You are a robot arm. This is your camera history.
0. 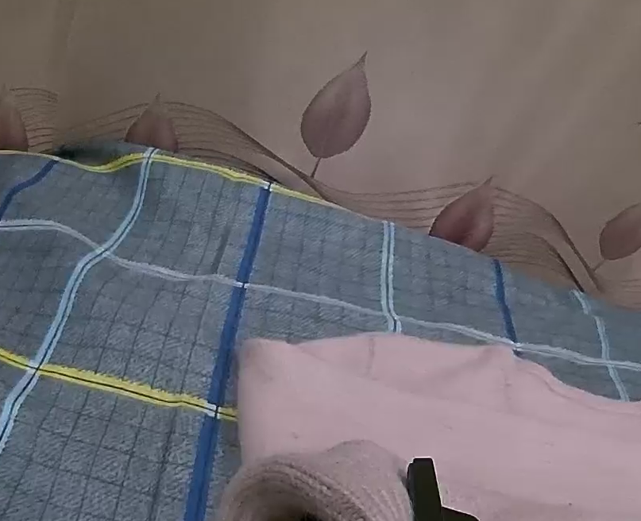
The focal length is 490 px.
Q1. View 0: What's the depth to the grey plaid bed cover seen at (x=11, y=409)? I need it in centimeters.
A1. 20.1

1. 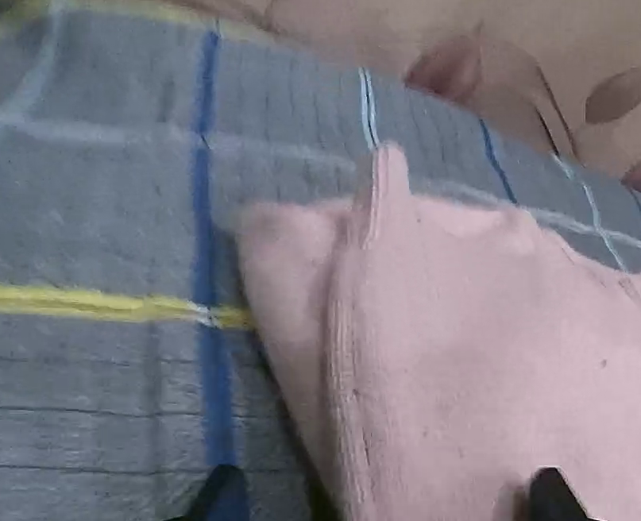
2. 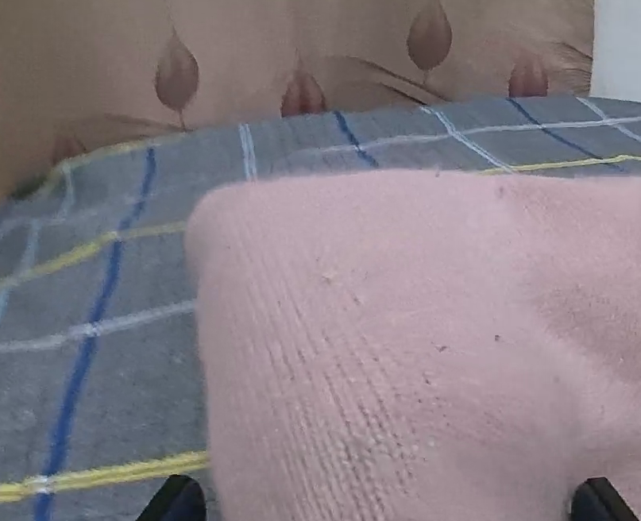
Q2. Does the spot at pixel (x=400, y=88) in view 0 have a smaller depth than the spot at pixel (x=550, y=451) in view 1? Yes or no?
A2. no

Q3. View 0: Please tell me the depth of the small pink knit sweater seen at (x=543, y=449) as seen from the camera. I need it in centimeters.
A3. 25.2

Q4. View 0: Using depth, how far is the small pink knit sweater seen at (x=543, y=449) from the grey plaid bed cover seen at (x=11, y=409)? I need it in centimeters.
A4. 29.7

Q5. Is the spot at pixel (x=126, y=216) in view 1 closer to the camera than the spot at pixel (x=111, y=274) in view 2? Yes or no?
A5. yes

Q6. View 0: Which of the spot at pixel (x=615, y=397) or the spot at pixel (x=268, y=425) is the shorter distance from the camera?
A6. spot at pixel (x=268, y=425)

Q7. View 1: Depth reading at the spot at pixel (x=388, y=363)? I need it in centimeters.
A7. 12.2

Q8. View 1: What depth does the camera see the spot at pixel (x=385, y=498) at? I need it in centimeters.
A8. 9.5

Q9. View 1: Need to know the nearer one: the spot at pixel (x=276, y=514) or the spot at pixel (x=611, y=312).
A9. spot at pixel (x=276, y=514)

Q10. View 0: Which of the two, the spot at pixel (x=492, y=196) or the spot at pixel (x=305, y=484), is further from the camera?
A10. spot at pixel (x=492, y=196)

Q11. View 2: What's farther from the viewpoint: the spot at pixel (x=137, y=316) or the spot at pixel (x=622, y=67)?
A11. spot at pixel (x=622, y=67)

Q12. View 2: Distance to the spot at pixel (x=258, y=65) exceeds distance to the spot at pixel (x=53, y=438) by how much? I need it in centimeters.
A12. 33.7

